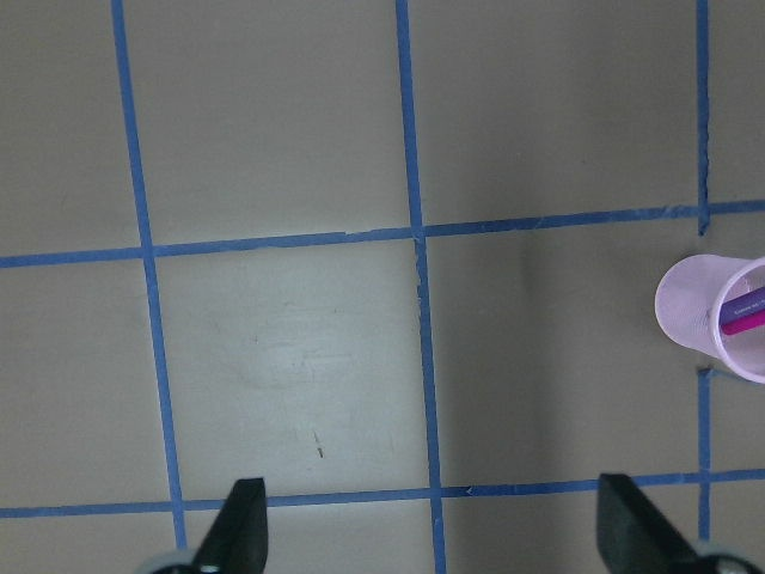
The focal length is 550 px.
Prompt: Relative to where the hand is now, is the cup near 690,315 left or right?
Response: right

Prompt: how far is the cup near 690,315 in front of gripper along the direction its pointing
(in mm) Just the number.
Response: 262

